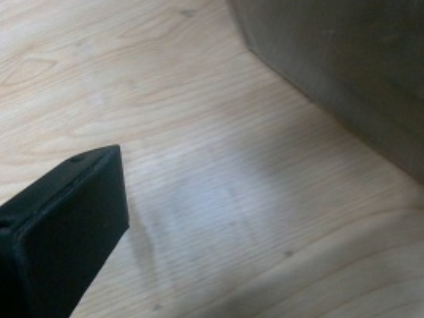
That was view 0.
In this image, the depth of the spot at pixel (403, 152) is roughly 0.112 m.
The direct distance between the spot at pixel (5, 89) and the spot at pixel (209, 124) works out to 0.121 m.
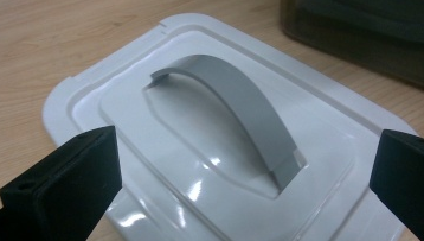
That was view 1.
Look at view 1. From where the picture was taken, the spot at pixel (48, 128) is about 0.190 m away.
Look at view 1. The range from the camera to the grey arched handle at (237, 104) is 0.142 m.
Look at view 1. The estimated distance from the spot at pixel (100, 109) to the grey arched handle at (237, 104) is 0.117 m.
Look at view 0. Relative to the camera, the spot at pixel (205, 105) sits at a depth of 0.169 m.
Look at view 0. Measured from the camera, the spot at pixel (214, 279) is 0.136 m away.
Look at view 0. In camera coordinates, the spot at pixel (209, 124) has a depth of 0.164 m.
